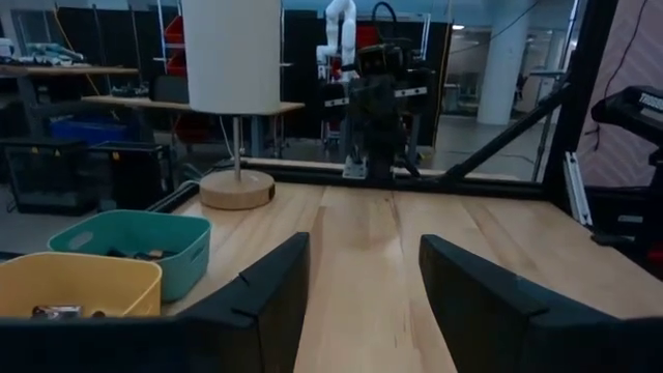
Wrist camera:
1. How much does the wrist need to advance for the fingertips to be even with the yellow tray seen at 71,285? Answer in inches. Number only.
7.3
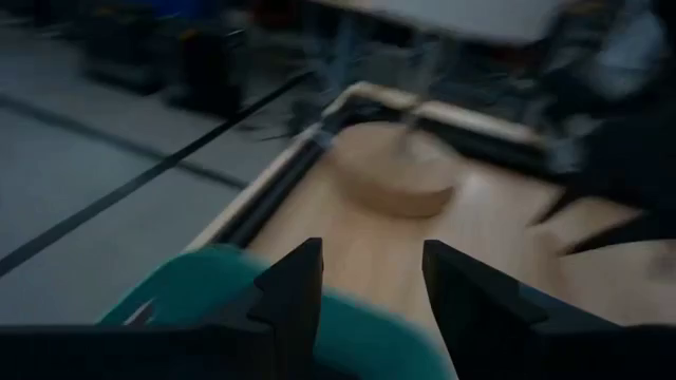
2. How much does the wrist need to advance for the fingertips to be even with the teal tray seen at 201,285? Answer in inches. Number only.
2.7
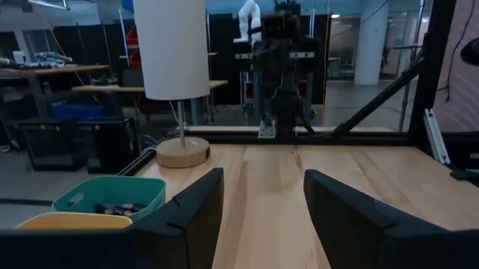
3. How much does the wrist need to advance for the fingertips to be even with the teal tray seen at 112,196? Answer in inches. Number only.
10.9
